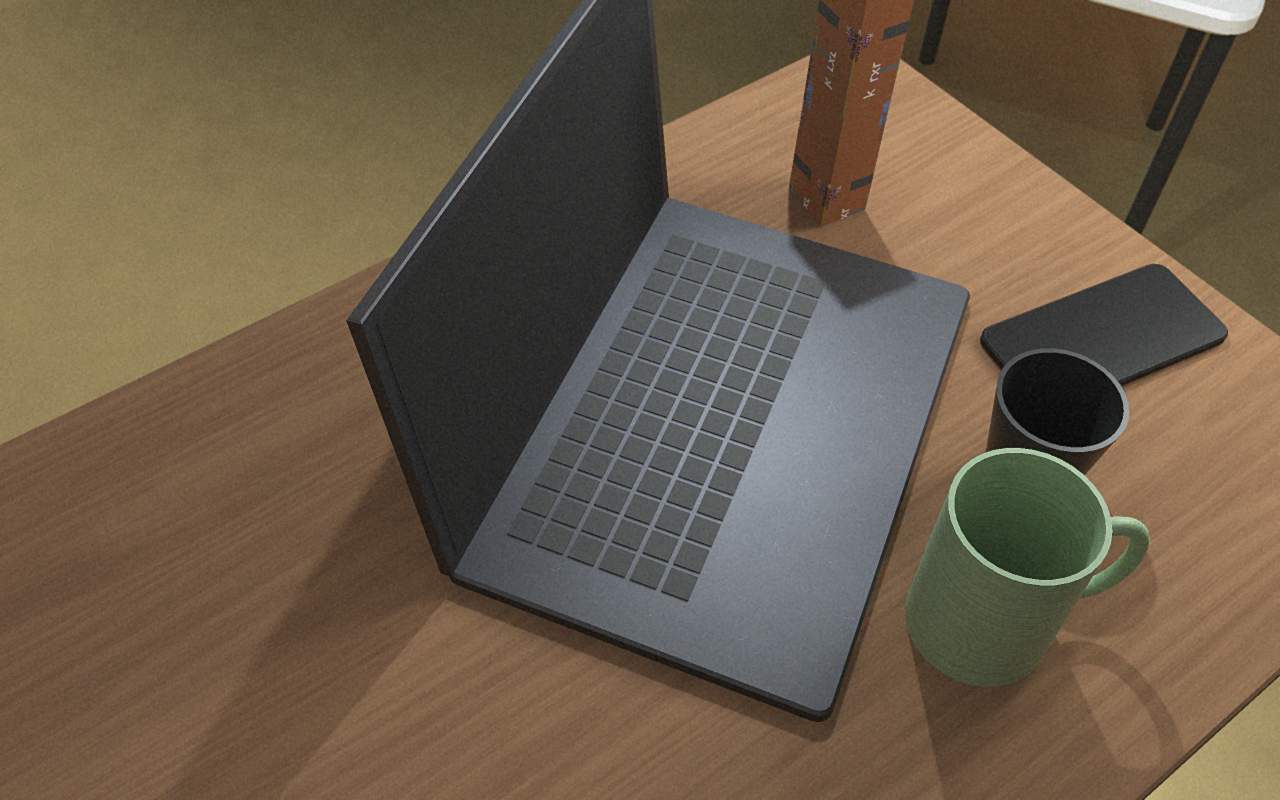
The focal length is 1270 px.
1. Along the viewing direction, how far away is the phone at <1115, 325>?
0.844 m
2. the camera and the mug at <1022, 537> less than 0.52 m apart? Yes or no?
no
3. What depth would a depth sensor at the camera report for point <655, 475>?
0.754 m
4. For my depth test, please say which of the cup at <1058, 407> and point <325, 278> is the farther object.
point <325, 278>
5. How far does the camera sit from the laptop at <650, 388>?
0.795 m
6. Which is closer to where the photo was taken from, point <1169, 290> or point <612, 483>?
point <612, 483>
